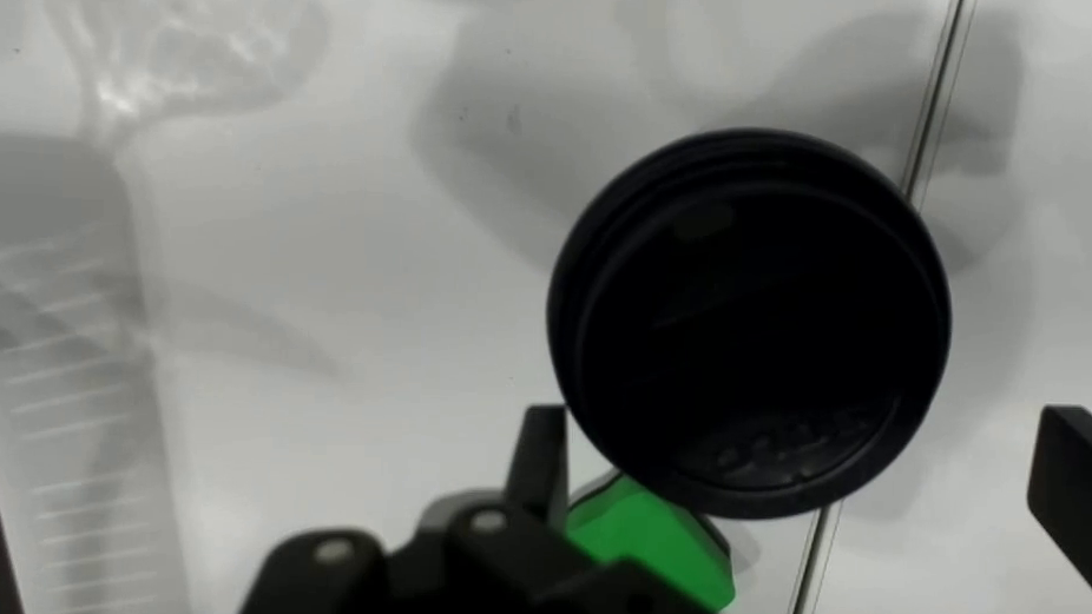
From this photo, how wide is the lid?
It measures about 76 mm.
camera to the lid distance pls
Close to 160 mm.
